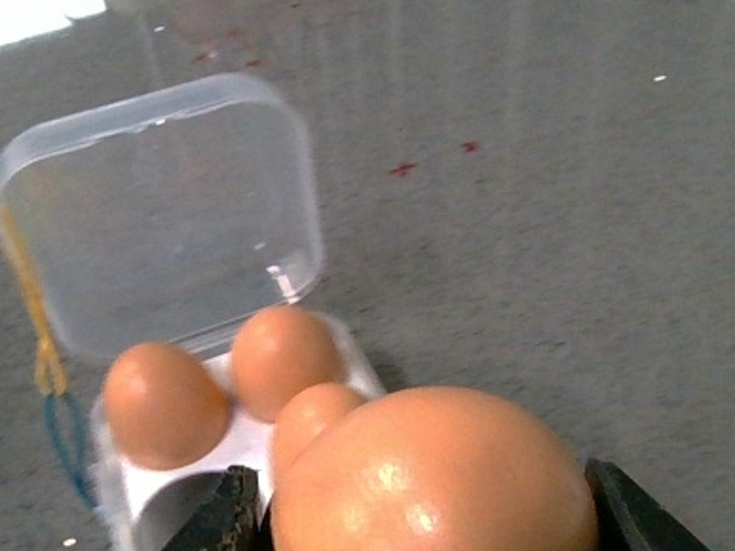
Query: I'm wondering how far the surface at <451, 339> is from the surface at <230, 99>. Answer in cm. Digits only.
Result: 15.5
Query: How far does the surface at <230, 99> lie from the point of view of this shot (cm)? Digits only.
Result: 23.4
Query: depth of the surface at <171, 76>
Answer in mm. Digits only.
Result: 609
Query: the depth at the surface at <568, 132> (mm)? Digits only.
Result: 471
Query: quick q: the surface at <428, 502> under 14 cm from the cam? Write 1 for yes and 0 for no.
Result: 1
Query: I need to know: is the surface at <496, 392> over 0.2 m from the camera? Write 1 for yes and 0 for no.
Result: 1
